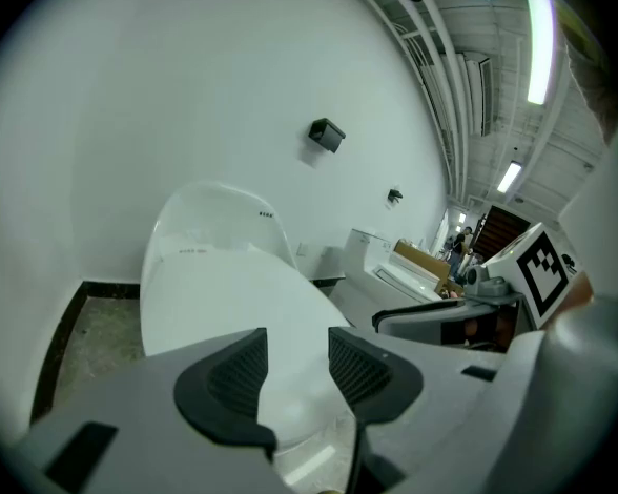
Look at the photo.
direct distance the closed lid at <226, 301>–the spot at <415, 145>:
2380 millimeters
direct distance the spot at <271, 252>–the spot at <238, 248>:
112 millimeters
direct distance the spot at <417, 352>–the spot at <325, 260>:
1220 millimeters
direct distance the spot at <415, 175>–the spot at <311, 119>:
1803 millimeters
the closed lid at <226, 301> camera distance:
251 millimeters
the spot at <415, 145> distance from lens:
1573 millimeters
the spot at <271, 252> observed depth:
522 millimeters
the spot at <311, 119> z distance from camera:
747 millimeters
